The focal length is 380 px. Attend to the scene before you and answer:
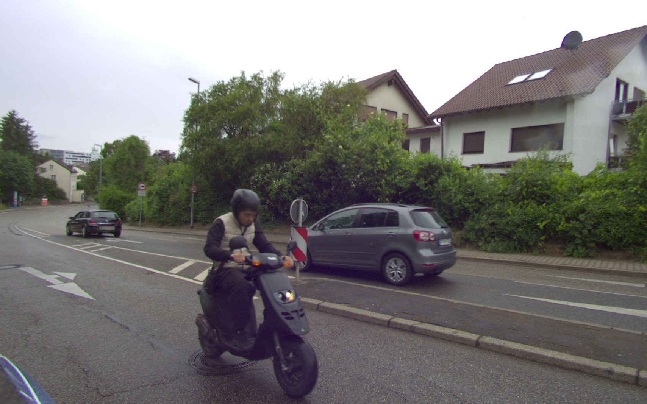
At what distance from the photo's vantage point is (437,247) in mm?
6772

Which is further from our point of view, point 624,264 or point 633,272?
point 624,264

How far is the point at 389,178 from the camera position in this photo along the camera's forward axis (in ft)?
53.0

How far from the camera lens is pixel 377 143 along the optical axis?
56.6 feet

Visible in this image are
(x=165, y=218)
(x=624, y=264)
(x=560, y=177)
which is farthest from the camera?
(x=165, y=218)

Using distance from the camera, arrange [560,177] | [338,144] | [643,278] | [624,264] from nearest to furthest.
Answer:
[643,278]
[624,264]
[560,177]
[338,144]

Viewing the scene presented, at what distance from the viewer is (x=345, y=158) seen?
681 inches

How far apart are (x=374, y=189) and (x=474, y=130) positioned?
442 inches

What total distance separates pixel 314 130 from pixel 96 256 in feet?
36.3

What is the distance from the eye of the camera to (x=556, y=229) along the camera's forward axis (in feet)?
39.0

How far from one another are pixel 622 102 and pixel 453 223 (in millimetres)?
21465

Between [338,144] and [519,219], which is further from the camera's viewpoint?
[338,144]

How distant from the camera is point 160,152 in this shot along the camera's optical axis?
196 ft

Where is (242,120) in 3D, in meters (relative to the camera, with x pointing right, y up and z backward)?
(-4.75, 4.65, -22.27)

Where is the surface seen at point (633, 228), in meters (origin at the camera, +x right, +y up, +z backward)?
(8.77, -0.72, -10.60)

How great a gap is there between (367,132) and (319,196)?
3906mm

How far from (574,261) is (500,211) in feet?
9.50

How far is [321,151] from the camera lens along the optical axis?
17748 millimetres

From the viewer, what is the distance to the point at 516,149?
71.4 ft

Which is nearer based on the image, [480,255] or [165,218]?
[480,255]

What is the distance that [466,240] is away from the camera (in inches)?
266

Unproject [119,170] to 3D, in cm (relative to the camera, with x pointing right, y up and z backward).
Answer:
(-2535, 381, -4740)

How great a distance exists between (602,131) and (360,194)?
13974 mm
